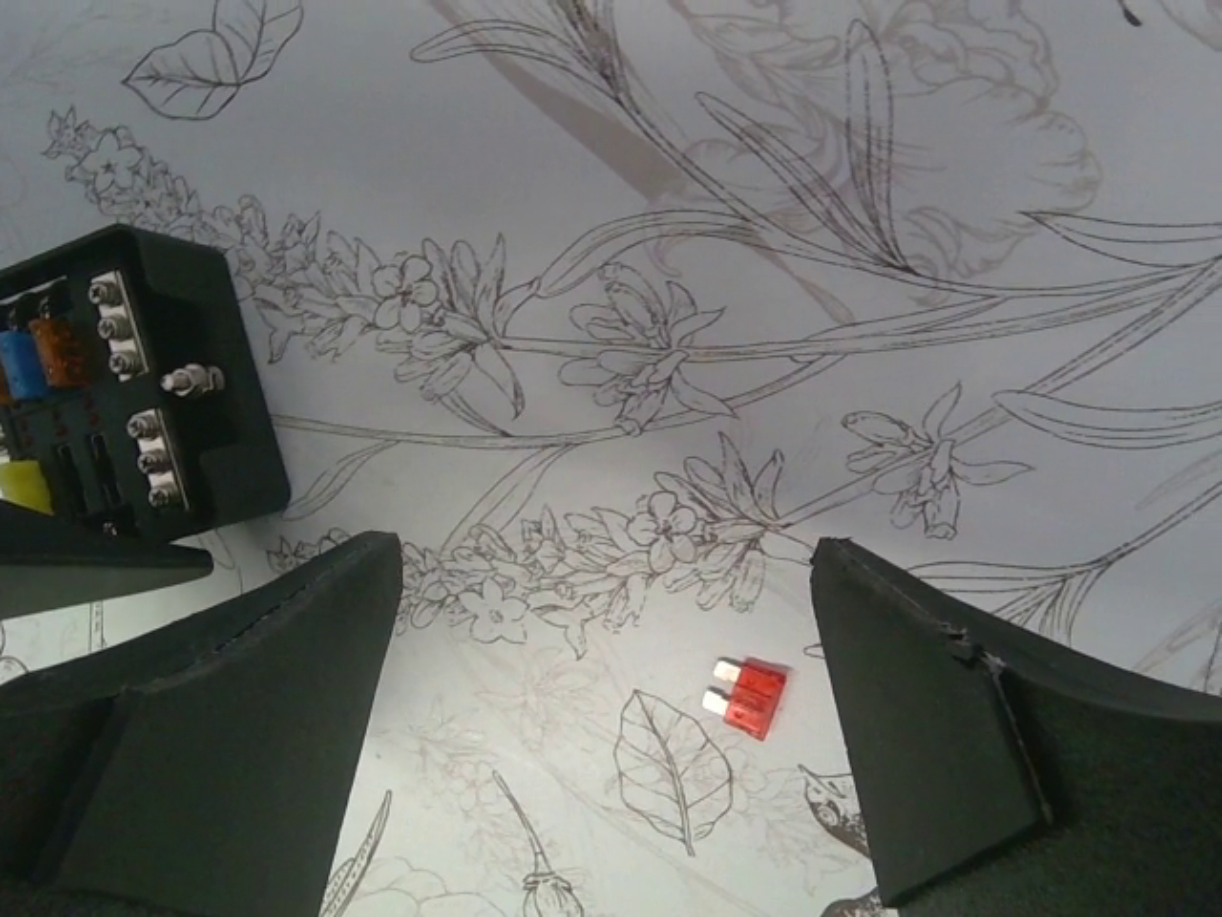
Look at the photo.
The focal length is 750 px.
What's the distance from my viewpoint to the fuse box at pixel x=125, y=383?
8.3 inches.
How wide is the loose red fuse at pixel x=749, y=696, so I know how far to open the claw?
0.7 inches.
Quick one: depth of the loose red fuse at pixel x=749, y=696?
8.0 inches.
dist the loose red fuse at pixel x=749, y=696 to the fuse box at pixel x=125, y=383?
7.7 inches.
